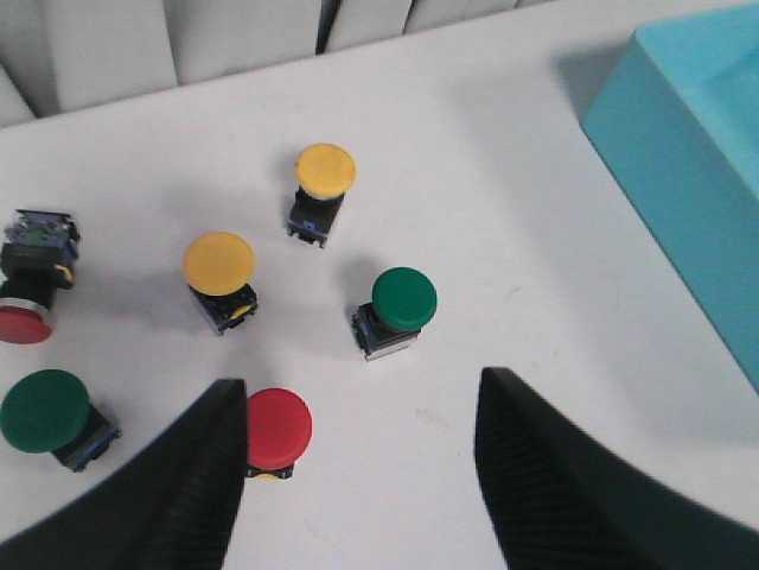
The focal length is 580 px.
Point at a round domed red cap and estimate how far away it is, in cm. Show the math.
Pixel: (278, 412)
Edge pixels: (279, 388), (279, 468)
Apparent size = 468 - 388 = 80 px
Real size ≈ 3.9 cm
Depth = focal length × real size / apparent size = 580 × 3.9 / 80 = 28.3 cm
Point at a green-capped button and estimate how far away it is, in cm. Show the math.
Pixel: (404, 297)
Edge pixels: (372, 299), (437, 299)
Apparent size = 437 - 372 = 65 px
Real size ≈ 3.8 cm
Depth = focal length × real size / apparent size = 580 × 3.8 / 65 = 33.9 cm
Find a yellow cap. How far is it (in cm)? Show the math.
Pixel: (219, 260)
Edge pixels: (183, 263), (254, 263)
Apparent size = 254 - 183 = 71 px
Real size ≈ 3.9 cm
Depth = focal length × real size / apparent size = 580 × 3.9 / 71 = 31.9 cm
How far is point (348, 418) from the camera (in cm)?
38.2
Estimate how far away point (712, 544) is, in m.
0.064
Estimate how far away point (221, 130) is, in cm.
45.4
